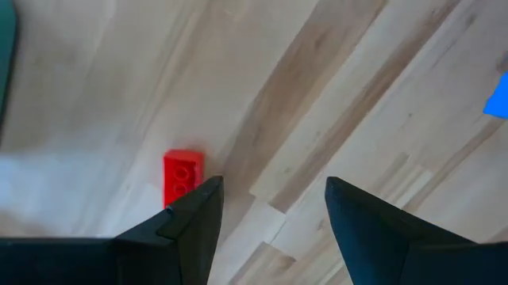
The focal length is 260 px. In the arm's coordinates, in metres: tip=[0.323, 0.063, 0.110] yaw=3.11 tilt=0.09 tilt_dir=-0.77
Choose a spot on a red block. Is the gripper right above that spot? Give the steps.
Red block: at (184, 161)
Where the gripper would land: (276, 125)
Gap right in the image ~ -0.080 m
Gap up in the image ~ -0.028 m
Image right, in the arm's axes = (cos(yaw), sin(yaw)) = (cos(3.11), sin(3.11)) = (-1.000, 0.032)
Image up, in the arm's axes = (-sin(yaw), cos(yaw)) = (-0.032, -1.000)
Move = gap right * image right + gap up * image up = -0.080 * (-1.000, 0.032) + (-0.028) * (-0.032, -1.000) = (0.081, 0.025) m
Goal = tip + move = (0.323, 0.063) + (0.081, 0.025) = (0.404, 0.088) m
Length of the move = sqrt(0.081**2 + 0.025**2) = 0.085 m
Lined up (within 0.02 m)? 0.085 >= 0.02, so no
